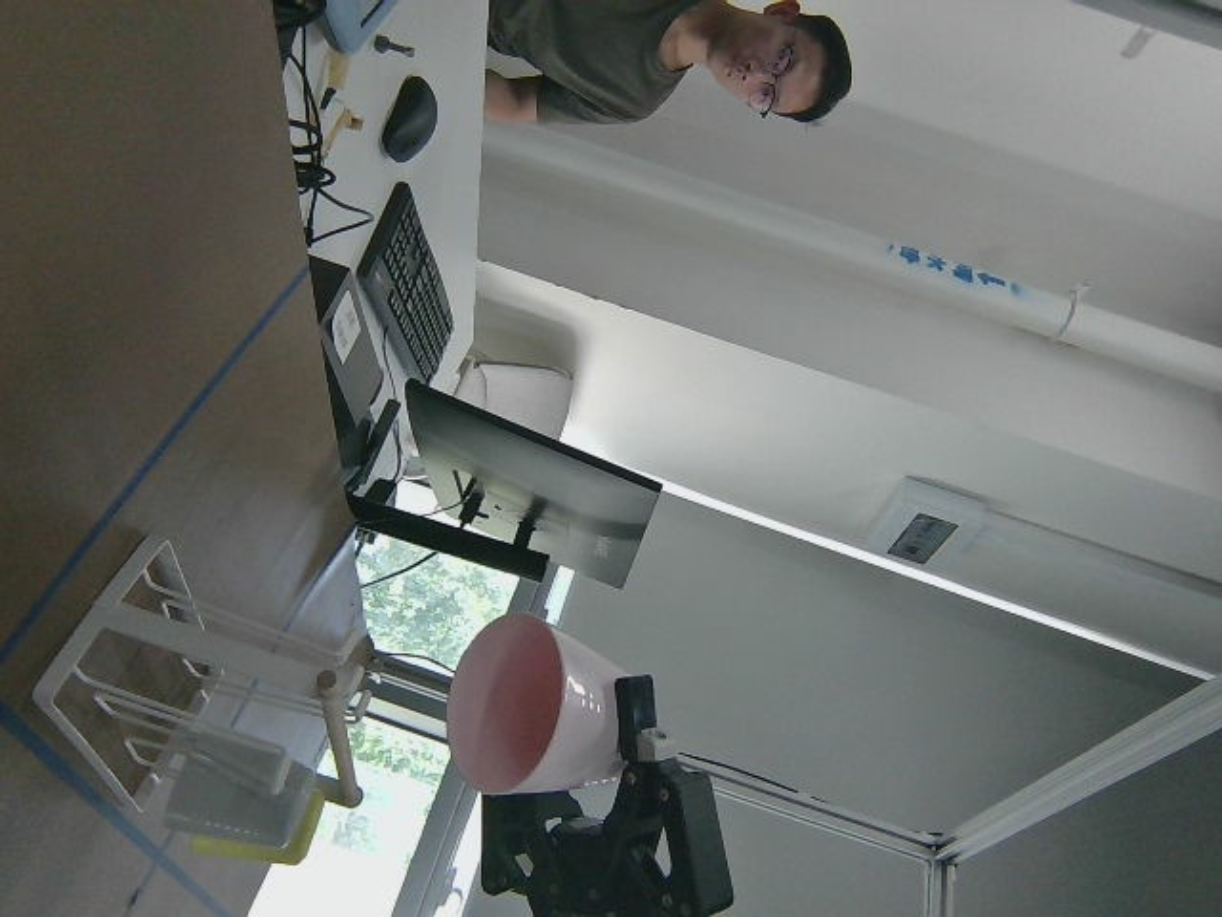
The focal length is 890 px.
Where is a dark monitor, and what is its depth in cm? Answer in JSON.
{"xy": [531, 491], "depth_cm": 113.0}
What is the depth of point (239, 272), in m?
0.648
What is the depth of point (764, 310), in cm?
240.8
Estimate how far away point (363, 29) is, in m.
0.860
